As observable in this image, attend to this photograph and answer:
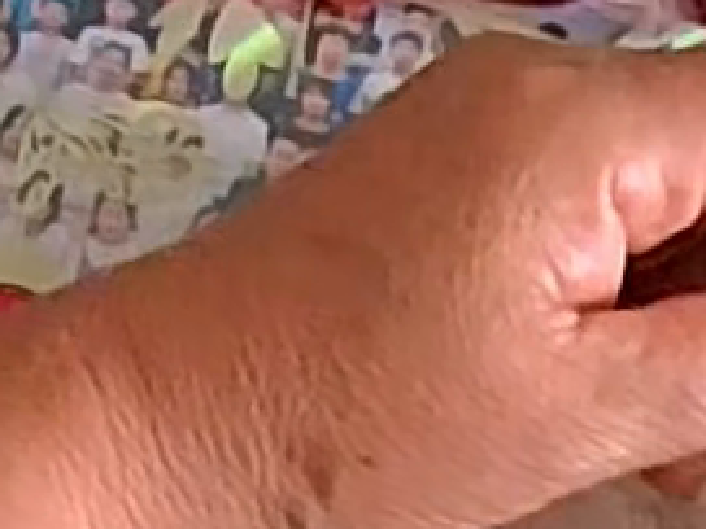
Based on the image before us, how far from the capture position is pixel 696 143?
0.242 metres

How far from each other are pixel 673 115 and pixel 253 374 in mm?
66

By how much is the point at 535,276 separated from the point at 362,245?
0.023m

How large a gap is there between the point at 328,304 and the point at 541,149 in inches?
1.39

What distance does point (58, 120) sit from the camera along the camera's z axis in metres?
0.331

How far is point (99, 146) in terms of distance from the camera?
33.0cm

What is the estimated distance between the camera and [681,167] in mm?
243

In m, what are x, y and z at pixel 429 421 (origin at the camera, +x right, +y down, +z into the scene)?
(0.010, 0.021, 0.236)

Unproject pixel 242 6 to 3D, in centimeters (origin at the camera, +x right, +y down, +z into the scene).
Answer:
(-2.2, -5.2, 34.6)

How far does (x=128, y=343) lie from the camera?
243 millimetres

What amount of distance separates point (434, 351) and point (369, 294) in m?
0.011

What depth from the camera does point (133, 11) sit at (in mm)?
343

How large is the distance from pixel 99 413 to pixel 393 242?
4.7 centimetres

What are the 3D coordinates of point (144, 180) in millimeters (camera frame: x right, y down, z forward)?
(-40, -16, 329)

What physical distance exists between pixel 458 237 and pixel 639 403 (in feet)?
0.106

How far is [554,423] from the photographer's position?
238 millimetres

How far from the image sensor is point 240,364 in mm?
240

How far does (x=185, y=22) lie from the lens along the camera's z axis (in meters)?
0.344
